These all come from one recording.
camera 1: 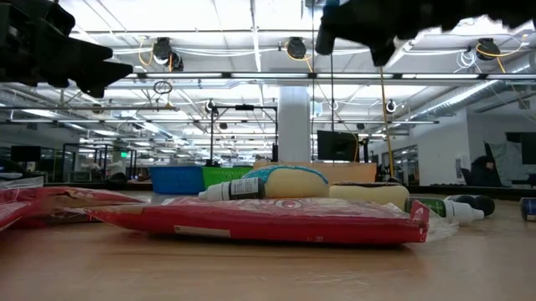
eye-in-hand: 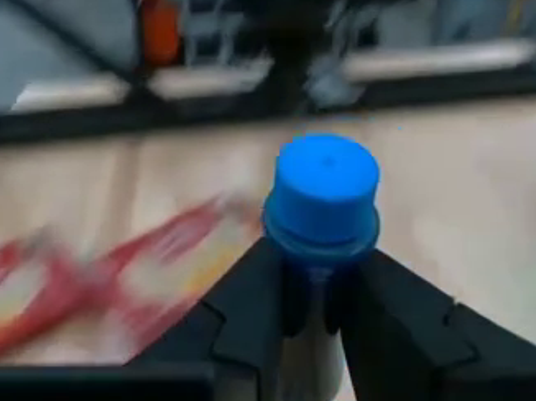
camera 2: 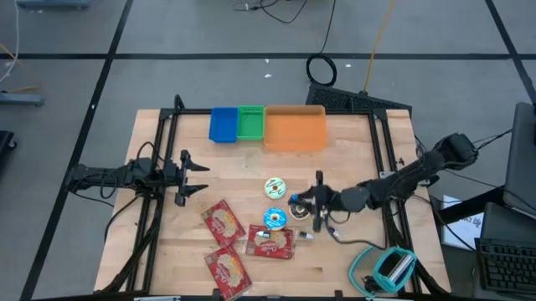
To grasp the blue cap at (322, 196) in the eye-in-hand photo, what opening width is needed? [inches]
0.7 in.
